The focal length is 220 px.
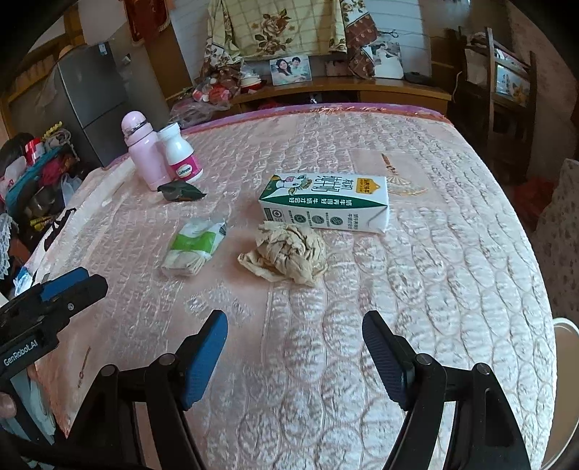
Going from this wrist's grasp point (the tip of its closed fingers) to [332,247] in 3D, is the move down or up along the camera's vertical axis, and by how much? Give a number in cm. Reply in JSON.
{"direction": "up", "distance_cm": 4.5}

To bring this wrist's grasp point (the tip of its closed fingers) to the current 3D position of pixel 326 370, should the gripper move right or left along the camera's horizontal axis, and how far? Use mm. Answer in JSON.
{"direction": "right", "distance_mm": 23}

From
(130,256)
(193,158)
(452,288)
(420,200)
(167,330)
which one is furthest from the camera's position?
(193,158)

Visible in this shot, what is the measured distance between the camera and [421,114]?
402 mm

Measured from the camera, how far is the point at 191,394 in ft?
0.205

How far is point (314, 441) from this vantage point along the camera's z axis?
107mm

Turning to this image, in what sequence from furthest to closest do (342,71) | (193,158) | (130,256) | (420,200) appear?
(342,71)
(193,158)
(130,256)
(420,200)

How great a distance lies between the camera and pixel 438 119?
37.9cm

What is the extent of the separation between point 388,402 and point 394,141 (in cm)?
37.4

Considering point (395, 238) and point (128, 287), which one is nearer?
point (395, 238)

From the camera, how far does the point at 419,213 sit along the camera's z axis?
0.209 meters

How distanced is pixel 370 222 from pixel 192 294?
0.178 meters

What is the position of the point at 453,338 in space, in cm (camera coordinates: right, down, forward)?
(12.2, 6.2, 12.8)

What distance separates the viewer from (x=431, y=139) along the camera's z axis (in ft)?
1.029

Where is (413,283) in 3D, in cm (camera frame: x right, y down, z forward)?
(10.0, 2.2, 16.3)

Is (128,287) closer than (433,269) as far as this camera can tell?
No

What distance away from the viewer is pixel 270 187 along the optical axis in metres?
0.216

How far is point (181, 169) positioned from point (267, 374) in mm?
333

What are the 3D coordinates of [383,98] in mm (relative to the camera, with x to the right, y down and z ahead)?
(511, -878, 930)

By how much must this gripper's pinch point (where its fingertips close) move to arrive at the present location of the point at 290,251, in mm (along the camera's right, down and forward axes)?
(-2, -41, 34)

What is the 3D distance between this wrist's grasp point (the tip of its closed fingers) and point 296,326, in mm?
38

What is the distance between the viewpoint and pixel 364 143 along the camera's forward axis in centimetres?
32.1

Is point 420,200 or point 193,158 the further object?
point 193,158

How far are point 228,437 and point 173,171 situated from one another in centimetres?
38.0

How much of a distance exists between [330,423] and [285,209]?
18.1 centimetres

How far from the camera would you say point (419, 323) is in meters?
0.143

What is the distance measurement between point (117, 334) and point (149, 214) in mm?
207
